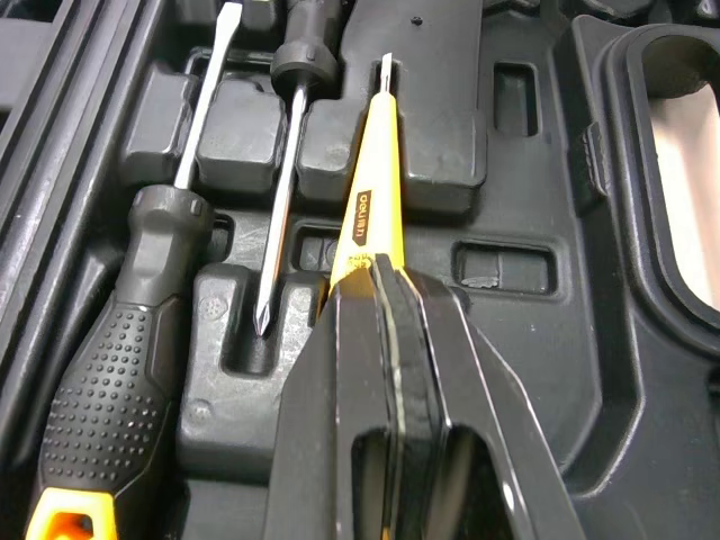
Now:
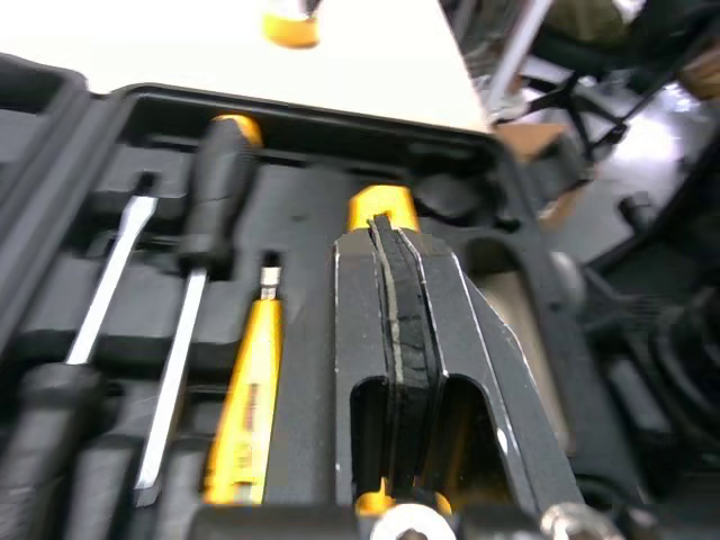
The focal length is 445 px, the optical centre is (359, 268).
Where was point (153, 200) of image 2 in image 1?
[241, 7]
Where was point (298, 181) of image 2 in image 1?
out of view
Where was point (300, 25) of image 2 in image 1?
out of view
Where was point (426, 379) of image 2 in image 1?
on the gripper
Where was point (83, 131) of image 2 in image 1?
out of view
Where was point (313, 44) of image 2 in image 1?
out of view
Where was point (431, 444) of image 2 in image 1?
on the gripper
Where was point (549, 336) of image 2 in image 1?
out of view
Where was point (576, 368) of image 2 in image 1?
out of view
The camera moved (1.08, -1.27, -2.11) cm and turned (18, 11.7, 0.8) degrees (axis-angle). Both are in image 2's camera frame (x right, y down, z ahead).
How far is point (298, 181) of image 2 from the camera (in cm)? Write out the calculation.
In image 1: out of view, so can't triangulate
Depth: about 20.5 cm
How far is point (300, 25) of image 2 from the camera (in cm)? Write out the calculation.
In image 1: out of view, so can't triangulate
Depth: about 34.0 cm
